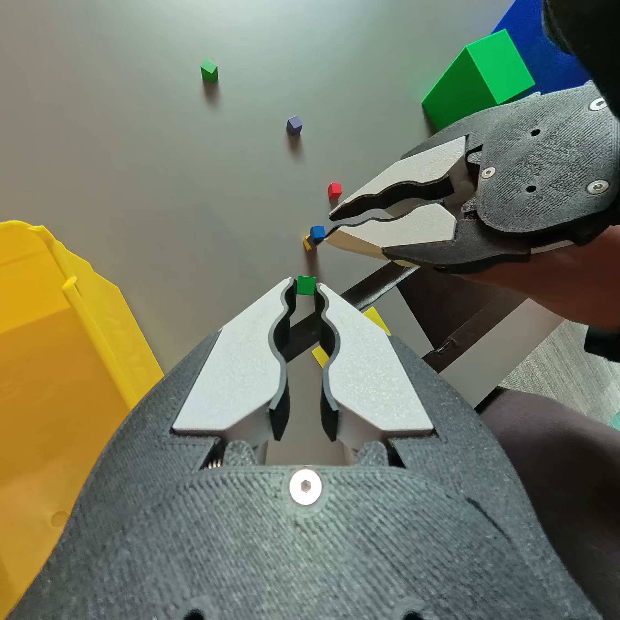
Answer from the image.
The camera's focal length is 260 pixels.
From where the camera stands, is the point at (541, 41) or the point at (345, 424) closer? the point at (345, 424)
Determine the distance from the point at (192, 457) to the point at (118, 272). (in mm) about 199 mm
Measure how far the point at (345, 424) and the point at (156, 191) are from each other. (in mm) about 236 mm
